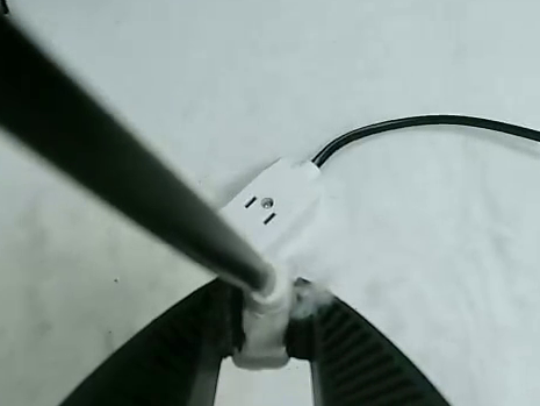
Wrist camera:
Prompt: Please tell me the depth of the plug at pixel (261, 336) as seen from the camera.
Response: 0.122 meters

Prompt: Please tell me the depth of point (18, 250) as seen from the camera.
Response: 0.265 meters

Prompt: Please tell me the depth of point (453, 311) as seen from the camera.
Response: 0.231 meters

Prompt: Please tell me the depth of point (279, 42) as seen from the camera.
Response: 0.302 meters

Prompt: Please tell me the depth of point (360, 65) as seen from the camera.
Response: 0.290 meters

